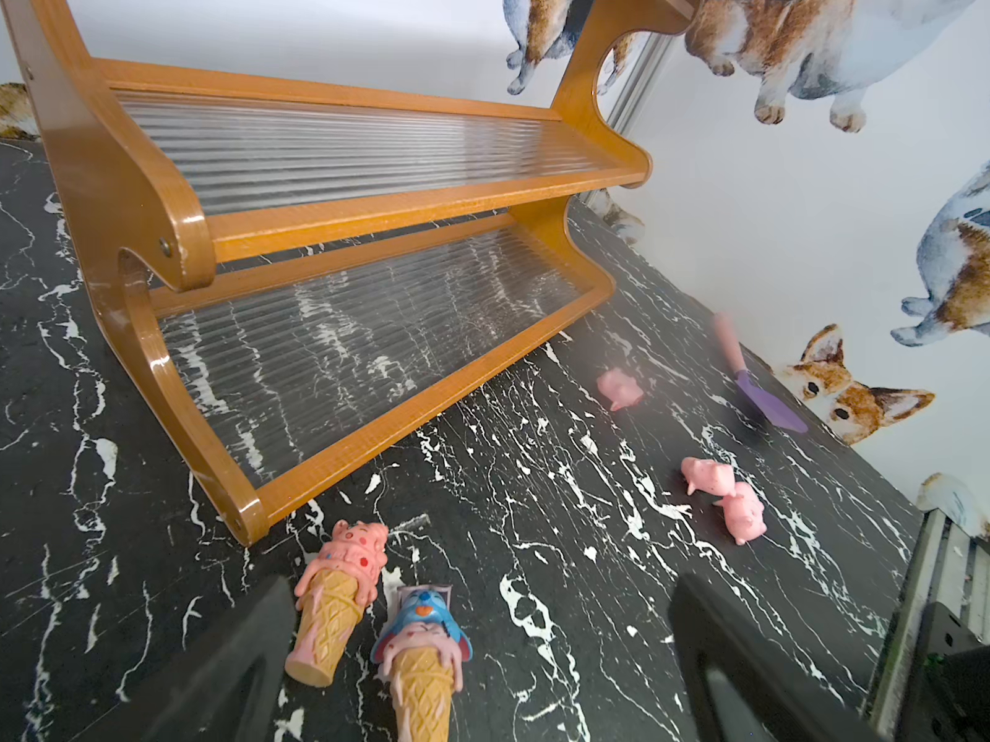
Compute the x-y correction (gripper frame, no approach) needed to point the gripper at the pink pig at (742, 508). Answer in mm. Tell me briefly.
It's 231 mm to the right and 189 mm down.

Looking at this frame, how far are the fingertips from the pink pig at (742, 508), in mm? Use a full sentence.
Distance from the claw tips to the pink pig at (742, 508) is estimated at 367 mm.

